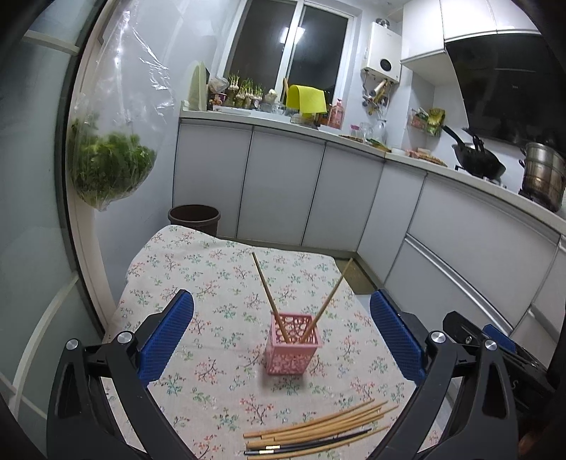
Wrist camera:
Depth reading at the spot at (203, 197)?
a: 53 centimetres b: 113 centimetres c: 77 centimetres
b: 113 centimetres
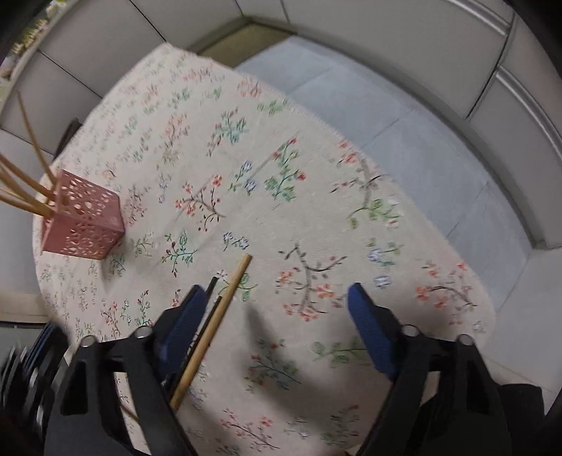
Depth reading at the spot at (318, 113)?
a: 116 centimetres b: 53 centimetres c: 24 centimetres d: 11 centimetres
b: 53 centimetres
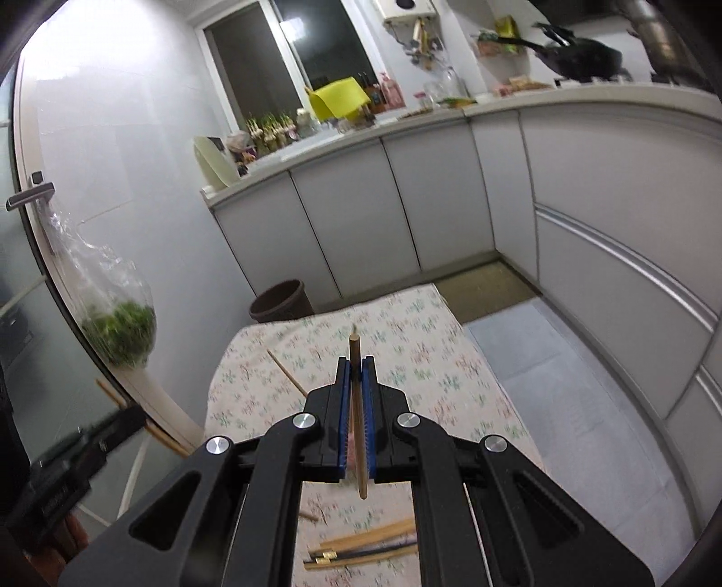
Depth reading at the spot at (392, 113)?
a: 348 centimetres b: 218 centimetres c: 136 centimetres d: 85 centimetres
c: 136 centimetres
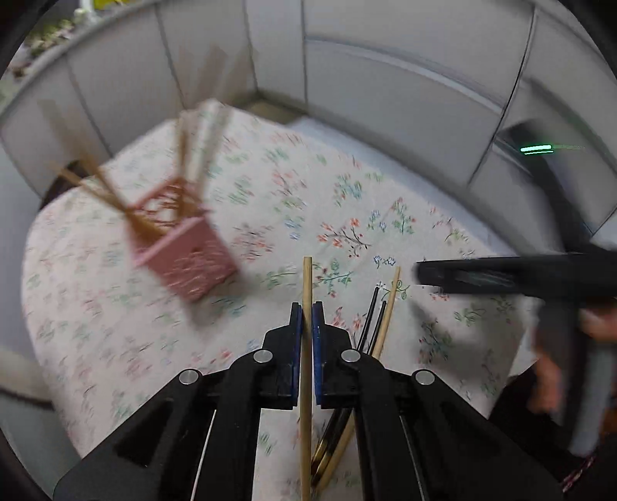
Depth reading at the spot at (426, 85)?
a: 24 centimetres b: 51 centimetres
b: 51 centimetres
